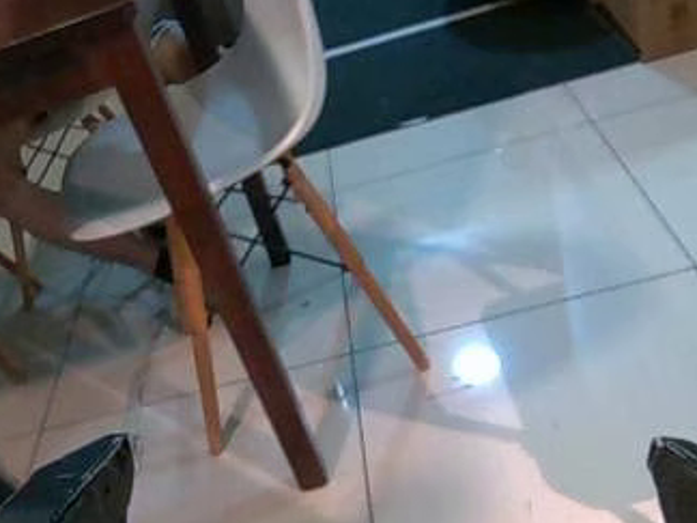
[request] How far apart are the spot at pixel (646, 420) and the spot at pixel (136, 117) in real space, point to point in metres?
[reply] 0.749 m
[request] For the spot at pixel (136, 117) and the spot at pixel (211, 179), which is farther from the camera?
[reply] The spot at pixel (211, 179)
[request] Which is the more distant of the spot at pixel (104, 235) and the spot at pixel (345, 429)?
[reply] The spot at pixel (345, 429)
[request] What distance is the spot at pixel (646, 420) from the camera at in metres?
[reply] 1.141 m
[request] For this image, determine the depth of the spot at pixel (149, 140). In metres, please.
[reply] 0.919 m
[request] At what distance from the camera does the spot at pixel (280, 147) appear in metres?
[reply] 1.101 m
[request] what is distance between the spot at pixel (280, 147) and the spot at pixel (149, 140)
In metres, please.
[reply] 0.221 m
